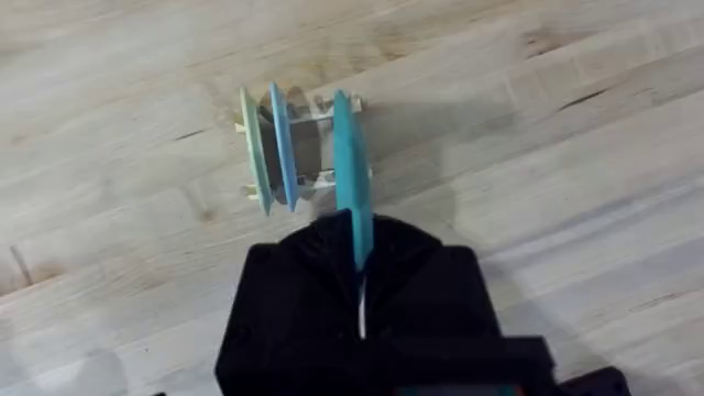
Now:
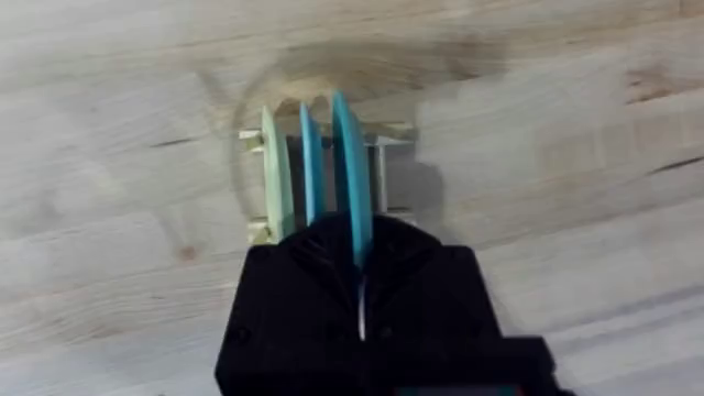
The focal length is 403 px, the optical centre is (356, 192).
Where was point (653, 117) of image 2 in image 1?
[551, 65]
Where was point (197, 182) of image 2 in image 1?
[209, 161]
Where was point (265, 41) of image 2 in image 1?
[246, 54]
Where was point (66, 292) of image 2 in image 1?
[123, 255]
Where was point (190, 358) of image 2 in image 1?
[217, 299]
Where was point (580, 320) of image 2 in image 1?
[526, 238]
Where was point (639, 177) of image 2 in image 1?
[551, 114]
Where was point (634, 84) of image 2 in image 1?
[530, 42]
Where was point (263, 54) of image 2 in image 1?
[246, 63]
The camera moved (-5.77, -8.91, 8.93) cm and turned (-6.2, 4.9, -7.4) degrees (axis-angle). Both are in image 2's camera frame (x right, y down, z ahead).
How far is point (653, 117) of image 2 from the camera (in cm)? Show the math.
Same point in image 1: (551, 65)
Lens distortion: small
Without the rotation = (551, 65) rotated by (6.2, -4.9, 7.4) degrees = (534, 46)
Disparity in x = 534 − 653 = -119 px
Pixels from centre = 534 − 356 = 178 px
Depth = (focal length × move right − pixels from centre × move ahead) / disparity = (403 × (-5.77) − 178 × 8.93) / (-119) = (-2325.31 − 1589.54) / (-119) = -3914.85 / (-119) = 32.9 cm
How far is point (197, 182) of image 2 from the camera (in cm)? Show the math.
Same point in image 1: (209, 161)
Lens distortion: small
Without the rotation = (209, 161) rotated by (6.2, -4.9, 7.4) degrees = (174, 93)
Disparity in y = 93 − 182 = -89 px
Pixels from centre = 93 − 192 = -99 px
Depth = (focal length × move down − pixels from centre × move ahead) / disparity = (403 × (-8.91) − (-99) × 8.93) / (-89) = (-3590.73 − (-884.07)) / (-89) = -2706.66 / (-89) = 30.4 cm
